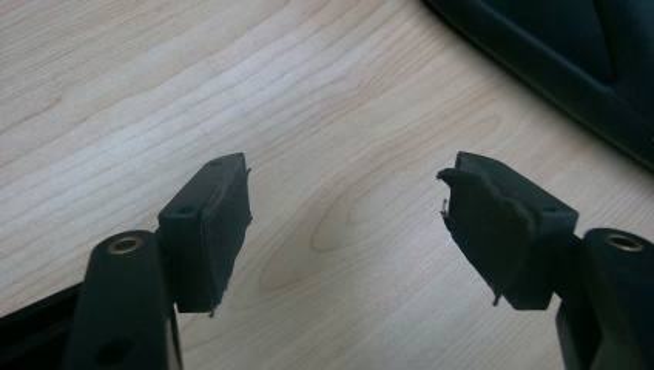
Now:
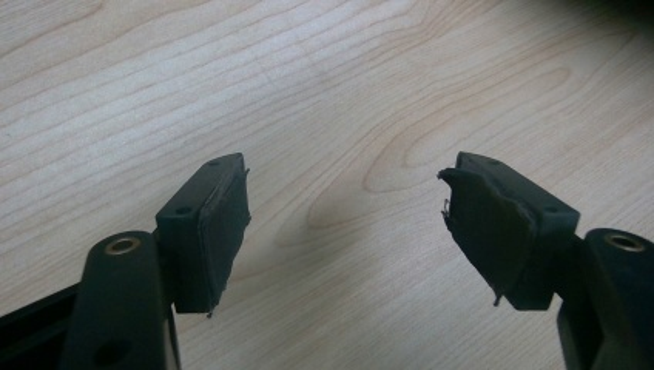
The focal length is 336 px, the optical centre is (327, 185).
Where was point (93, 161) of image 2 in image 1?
[56, 245]
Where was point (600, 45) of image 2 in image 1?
[526, 91]
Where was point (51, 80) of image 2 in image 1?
[14, 172]
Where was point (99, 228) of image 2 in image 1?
hidden
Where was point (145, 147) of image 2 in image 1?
[105, 227]
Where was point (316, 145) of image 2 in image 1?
[265, 211]
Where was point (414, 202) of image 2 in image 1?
[359, 257]
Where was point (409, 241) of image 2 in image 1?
[357, 294]
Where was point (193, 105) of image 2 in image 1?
[148, 184]
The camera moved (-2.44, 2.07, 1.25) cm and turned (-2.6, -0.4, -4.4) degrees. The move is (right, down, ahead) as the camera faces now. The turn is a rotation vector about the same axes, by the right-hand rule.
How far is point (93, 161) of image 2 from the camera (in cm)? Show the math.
Match in image 1: (56, 245)
Lens distortion: small
Without the rotation = (56, 245) rotated by (2.6, 0.4, 4.4) degrees = (58, 209)
Parallax in y = 209 - 161 = 48 px
Pixels from centre = 209 - 185 = 24 px
Depth = (focal length * move down - pixels from centre * move ahead) / parallax = (336 * 2.07 - 24 * 1.25) / 48 = (695.52 - 30) / 48 = 665.52 / 48 = 13.9 cm
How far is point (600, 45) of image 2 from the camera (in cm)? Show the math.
Match in image 1: (526, 91)
Lens distortion: small
Without the rotation = (526, 91) rotated by (2.6, 0.4, 4.4) degrees = (539, 90)
Parallax in x = 539 - 600 = -61 px
Pixels from centre = 539 - 327 = 212 px
Depth = (focal length * move right - pixels from centre * move ahead) / parallax = (336 * (-2.44) - 212 * 1.25) / (-61) = (-819.84 - 265) / (-61) = -1084.84 / (-61) = 17.8 cm
